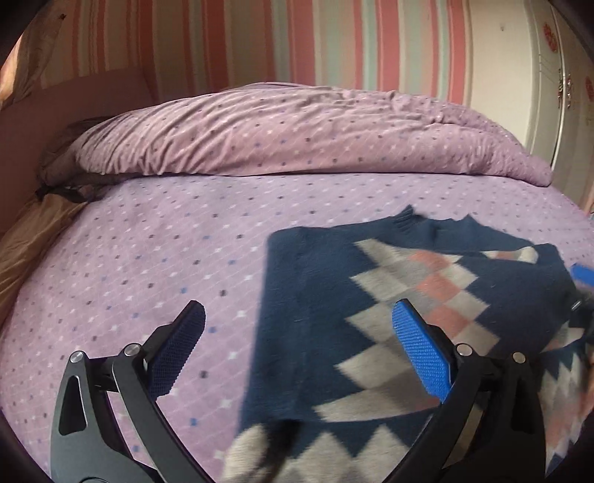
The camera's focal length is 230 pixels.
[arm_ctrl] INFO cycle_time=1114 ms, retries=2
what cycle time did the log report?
The log reported a cycle time of 1114 ms.
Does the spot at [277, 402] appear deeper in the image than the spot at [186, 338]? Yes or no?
yes
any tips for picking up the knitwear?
Pinch a fold gently, avoid snagging the knit.
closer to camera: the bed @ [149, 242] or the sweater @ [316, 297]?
The closer one is the sweater.
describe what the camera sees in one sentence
A navy, cream and pink patterned sweater lies on a bed with a pinkish-purple dotted sheet and a bunched-up cover at the back, with black gripper fingers in the foreground.
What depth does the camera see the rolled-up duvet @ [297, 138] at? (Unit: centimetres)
Maybe 44.0 centimeters.
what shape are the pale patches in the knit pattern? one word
Diamond
